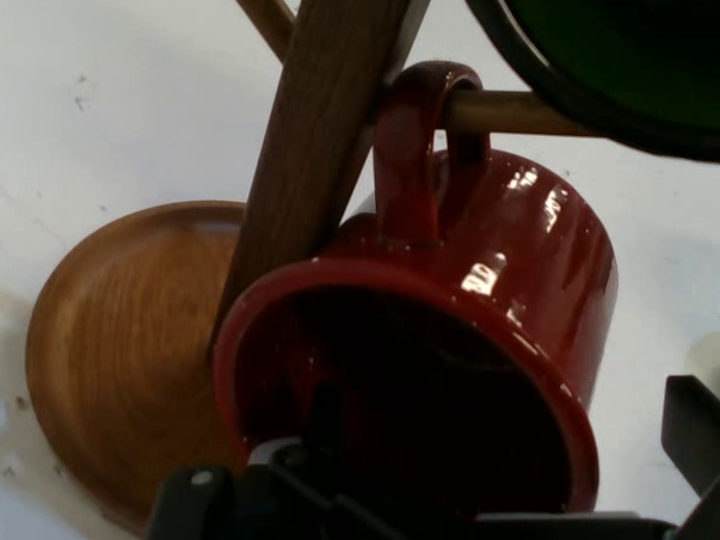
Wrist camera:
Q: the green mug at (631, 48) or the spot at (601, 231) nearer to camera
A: I'd say the green mug at (631, 48).
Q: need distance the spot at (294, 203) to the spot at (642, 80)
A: Estimated: 10.4 cm.
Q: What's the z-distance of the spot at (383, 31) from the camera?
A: 16.0 cm from the camera.
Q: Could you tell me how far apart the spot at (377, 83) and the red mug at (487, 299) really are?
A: Just about 5.7 cm.
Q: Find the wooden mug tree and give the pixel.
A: (321, 133)
